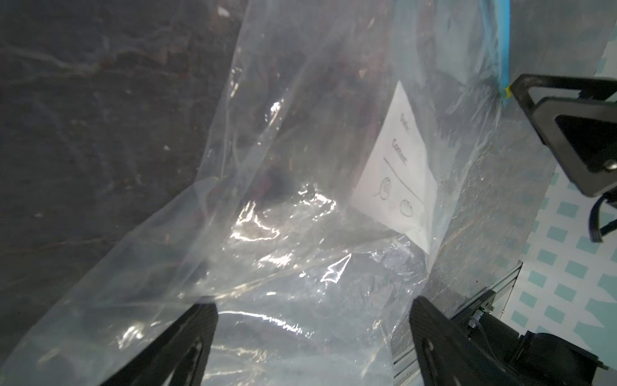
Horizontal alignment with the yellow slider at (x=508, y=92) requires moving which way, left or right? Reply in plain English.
From the hand's current position, the yellow slider at (x=508, y=92) is to the right.
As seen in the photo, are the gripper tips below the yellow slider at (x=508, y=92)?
Yes.
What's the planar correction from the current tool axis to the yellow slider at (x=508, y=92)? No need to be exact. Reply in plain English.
To center the yellow slider at (x=508, y=92) on the tool axis, the gripper moves 9 in right and 3 in up.
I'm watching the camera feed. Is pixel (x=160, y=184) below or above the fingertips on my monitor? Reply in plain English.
In the shot, pixel (x=160, y=184) is above the fingertips.
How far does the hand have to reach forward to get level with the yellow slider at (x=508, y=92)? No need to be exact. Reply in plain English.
The remaining forward travel before the fingers are even with the yellow slider at (x=508, y=92) is 8 in.
